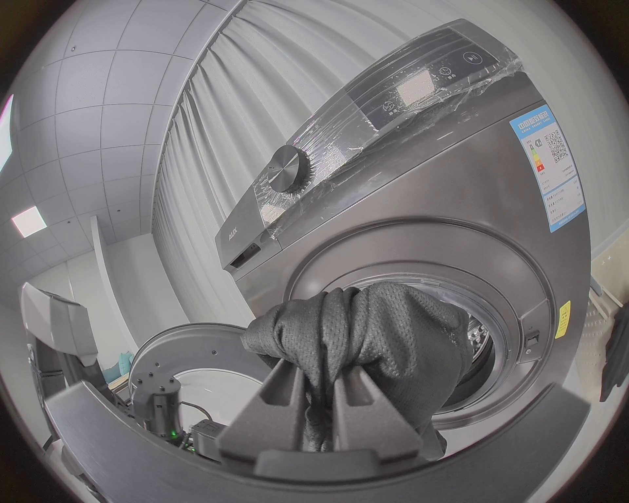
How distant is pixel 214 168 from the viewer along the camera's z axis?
1093 millimetres

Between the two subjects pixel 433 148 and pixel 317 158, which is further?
pixel 317 158

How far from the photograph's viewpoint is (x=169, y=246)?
7.835 ft

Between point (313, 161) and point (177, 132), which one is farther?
point (177, 132)

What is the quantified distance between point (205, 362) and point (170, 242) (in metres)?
3.051

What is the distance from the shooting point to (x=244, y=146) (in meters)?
0.901

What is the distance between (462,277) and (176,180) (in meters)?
2.481

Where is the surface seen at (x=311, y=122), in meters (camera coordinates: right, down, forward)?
(-0.005, -0.156, 0.177)

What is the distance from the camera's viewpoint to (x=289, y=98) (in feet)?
2.290

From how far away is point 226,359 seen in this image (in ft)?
0.866

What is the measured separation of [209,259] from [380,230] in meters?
1.736

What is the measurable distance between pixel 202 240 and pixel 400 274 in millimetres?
1787

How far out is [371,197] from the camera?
166 millimetres

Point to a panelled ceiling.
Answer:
(97, 84)

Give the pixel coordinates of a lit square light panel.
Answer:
[28,221]

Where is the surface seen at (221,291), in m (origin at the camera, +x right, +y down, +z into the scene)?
(-0.942, 0.413, 1.559)

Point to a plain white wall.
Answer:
[131, 274]

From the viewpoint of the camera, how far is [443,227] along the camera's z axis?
0.141m

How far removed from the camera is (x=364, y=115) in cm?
13.8

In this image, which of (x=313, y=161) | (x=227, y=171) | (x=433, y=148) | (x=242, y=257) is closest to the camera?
(x=433, y=148)
